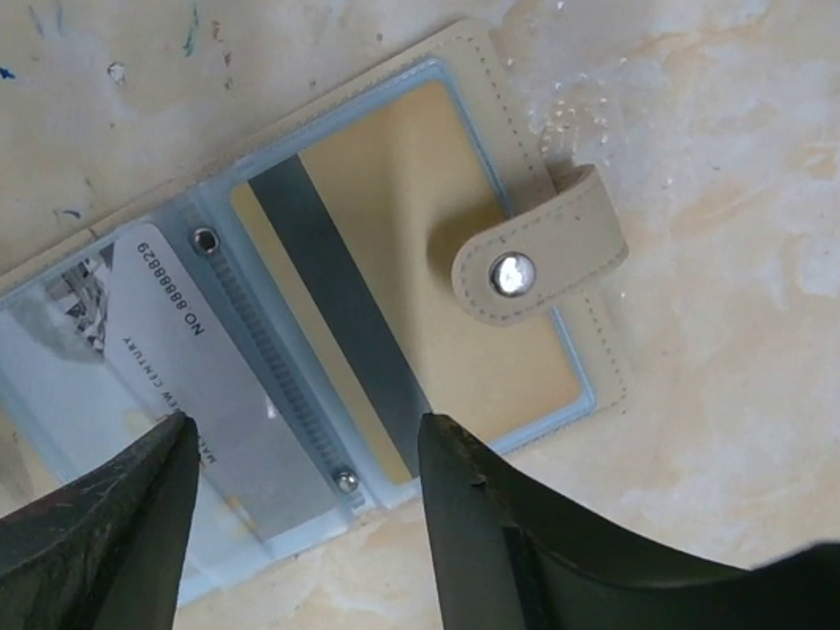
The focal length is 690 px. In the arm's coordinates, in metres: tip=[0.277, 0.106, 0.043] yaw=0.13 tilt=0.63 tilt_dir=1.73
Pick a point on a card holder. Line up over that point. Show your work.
Card holder: pixel (280, 303)
Going straight down, the gripper lands at: (315, 392)
Error right in the image ≈ -0.008 m
Error up in the image ≈ 0.022 m
Image right, in the arm's axes = (cos(yaw), sin(yaw)) = (cos(0.13), sin(0.13)) = (0.992, 0.130)
Image up, in the arm's axes = (-sin(yaw), cos(yaw)) = (-0.130, 0.992)
Move = error right · image right + error up · image up = -0.008 · (0.992, 0.130) + 0.022 · (-0.130, 0.992) = (-0.011, 0.021) m
New position = tip + move = (0.277, 0.106) + (-0.011, 0.021) = (0.266, 0.127) m
Distance to move = √((-0.011)² + 0.021²) = 0.024 m
Lined up before moving (within 0.02 m)? 0.024 ≥ 0.02, so no
